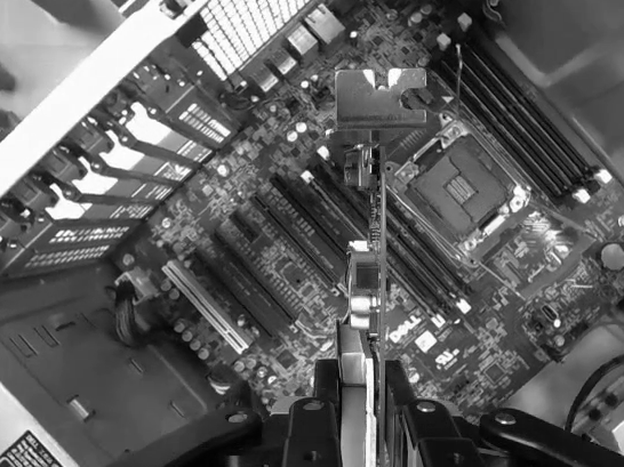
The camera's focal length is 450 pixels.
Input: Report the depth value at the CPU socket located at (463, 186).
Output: 32.7cm.
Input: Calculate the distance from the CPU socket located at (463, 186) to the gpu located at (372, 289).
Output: It's about 21.0cm.
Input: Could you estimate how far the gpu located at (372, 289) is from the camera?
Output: About 14.5cm.
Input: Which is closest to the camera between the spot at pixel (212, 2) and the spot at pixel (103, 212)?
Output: The spot at pixel (212, 2) is nearer.
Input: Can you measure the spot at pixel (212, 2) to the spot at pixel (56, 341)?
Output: That's roughly 19.6cm.
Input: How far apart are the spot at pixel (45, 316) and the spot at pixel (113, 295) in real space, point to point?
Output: Around 7.4cm.
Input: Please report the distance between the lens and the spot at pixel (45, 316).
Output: That's 25.5cm.
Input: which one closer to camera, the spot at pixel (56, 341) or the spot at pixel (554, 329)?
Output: The closer one is the spot at pixel (56, 341).
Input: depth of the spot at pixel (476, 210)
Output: I'd estimate 32.6cm.
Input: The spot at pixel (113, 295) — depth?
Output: Roughly 32.9cm from the viewpoint.
